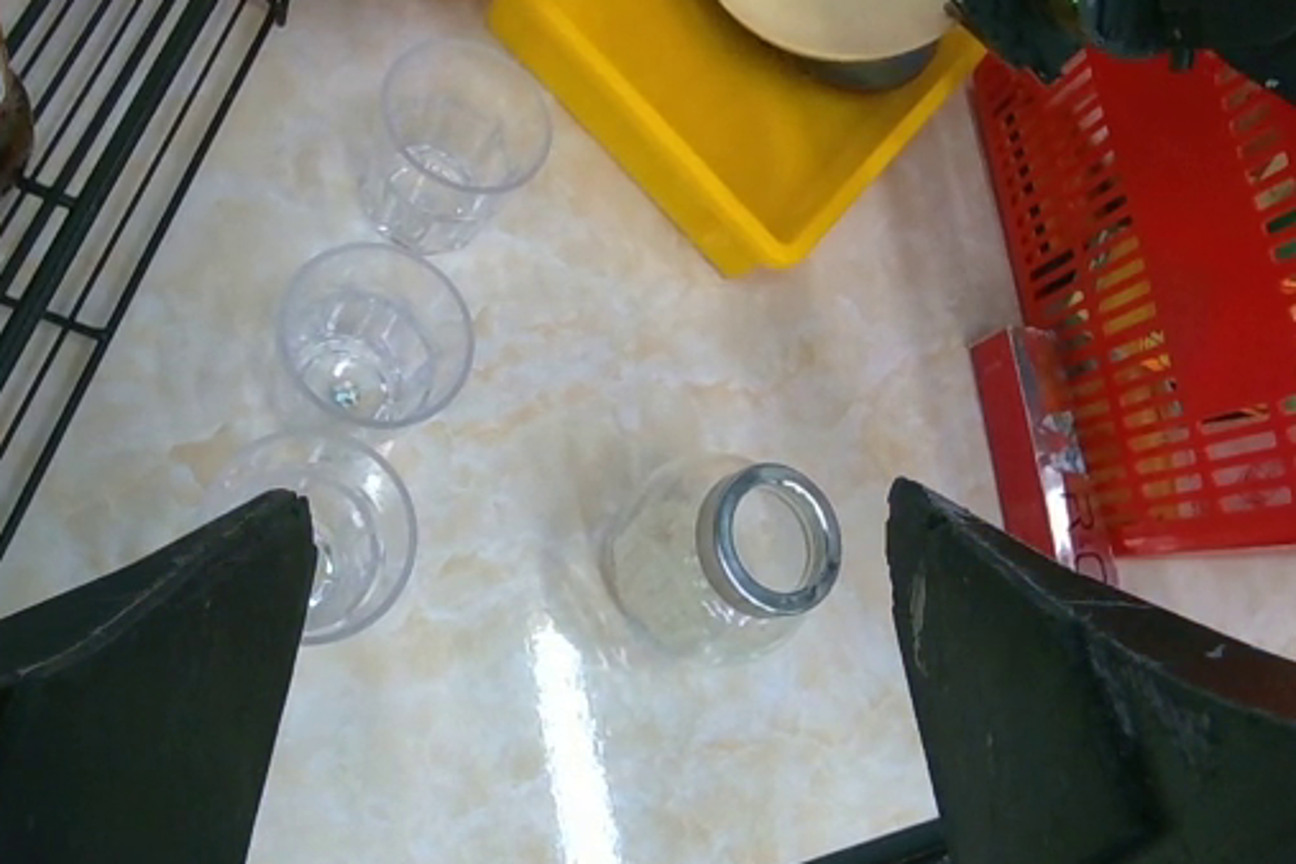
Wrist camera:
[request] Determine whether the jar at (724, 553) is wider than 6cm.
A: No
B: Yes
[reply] B
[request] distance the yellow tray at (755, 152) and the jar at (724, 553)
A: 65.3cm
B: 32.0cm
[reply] B
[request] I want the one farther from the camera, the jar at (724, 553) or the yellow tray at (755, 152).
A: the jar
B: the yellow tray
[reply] B
